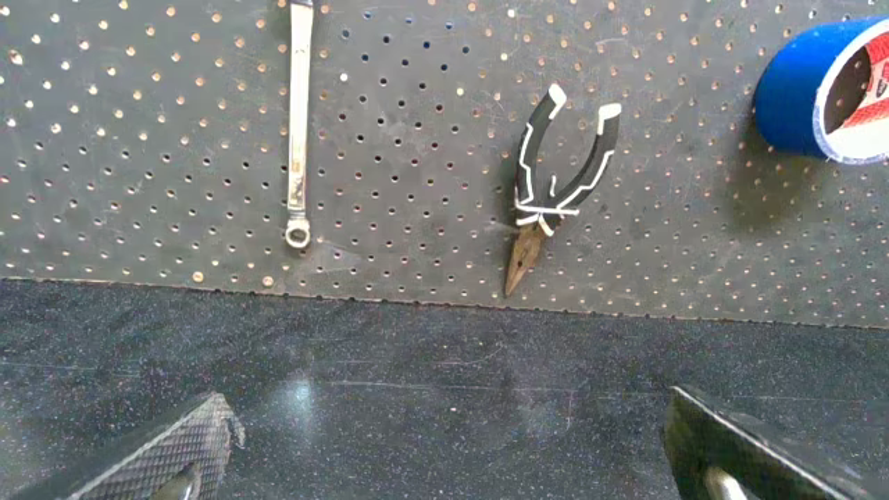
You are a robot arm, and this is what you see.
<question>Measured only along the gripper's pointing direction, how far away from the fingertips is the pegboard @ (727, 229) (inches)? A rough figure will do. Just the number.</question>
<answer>11</answer>
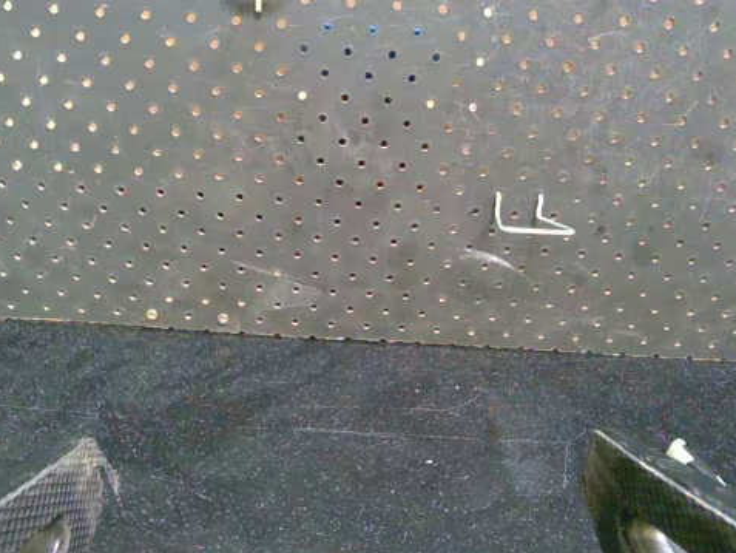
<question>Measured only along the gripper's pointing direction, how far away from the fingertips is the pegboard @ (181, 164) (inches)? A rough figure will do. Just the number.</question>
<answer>9</answer>
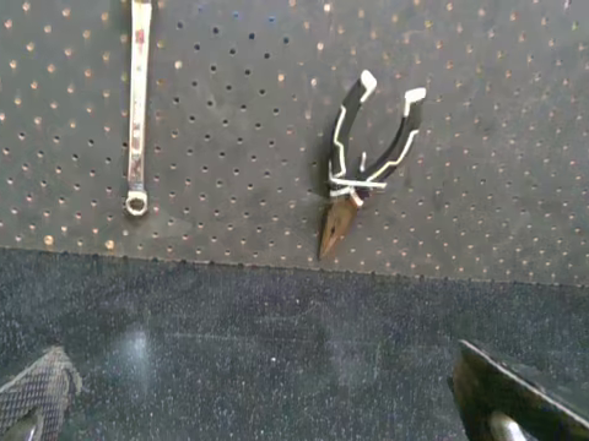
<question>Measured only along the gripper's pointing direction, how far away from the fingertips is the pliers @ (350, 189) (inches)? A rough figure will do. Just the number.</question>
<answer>9</answer>
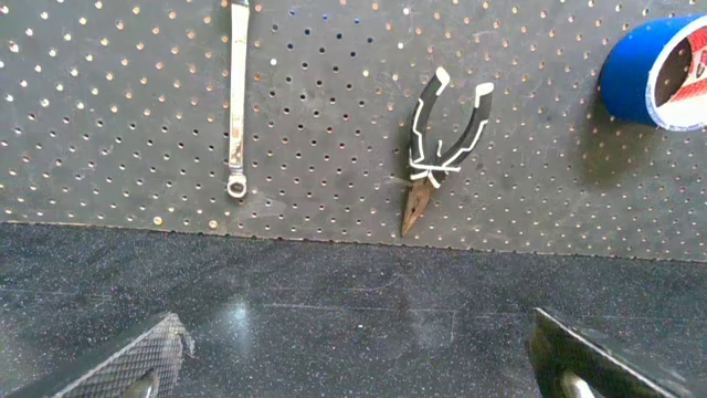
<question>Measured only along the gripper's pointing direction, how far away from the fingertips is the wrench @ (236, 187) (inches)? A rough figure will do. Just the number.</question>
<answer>9</answer>
